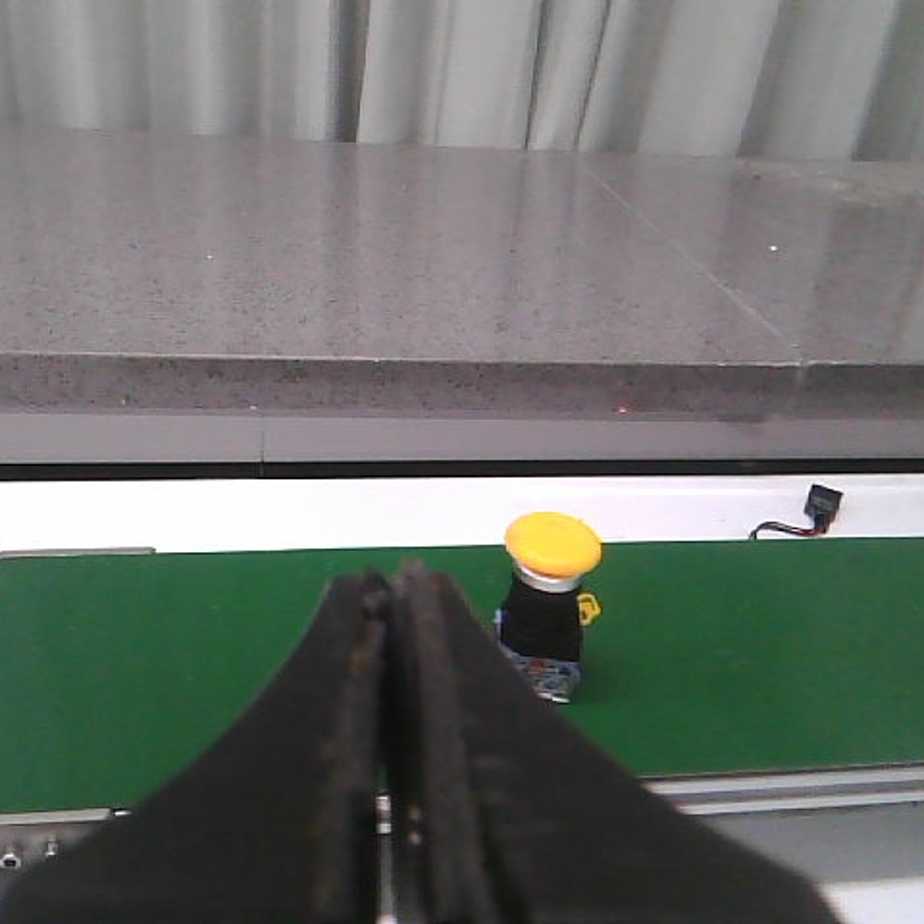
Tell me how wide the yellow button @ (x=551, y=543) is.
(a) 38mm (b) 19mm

a

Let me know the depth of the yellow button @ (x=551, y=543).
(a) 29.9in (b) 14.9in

b

